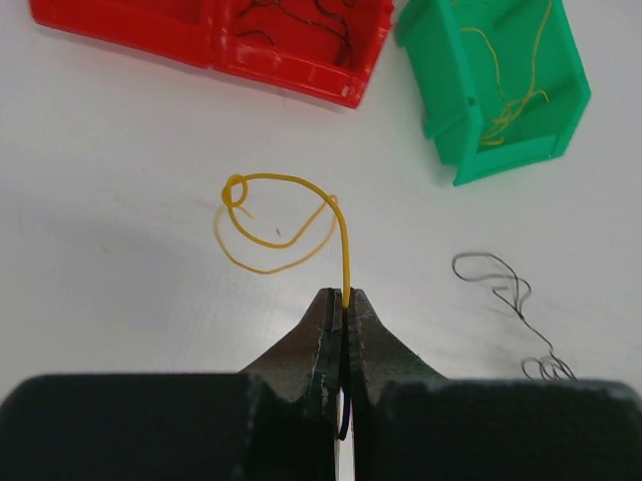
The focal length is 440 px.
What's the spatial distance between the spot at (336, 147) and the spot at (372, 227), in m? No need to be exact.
0.08 metres
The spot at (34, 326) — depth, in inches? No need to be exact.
13 inches
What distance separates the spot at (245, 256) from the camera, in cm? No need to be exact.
36 centimetres
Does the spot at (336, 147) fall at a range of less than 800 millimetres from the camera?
yes
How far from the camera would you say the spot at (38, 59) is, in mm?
346 millimetres
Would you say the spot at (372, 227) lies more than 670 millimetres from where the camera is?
no
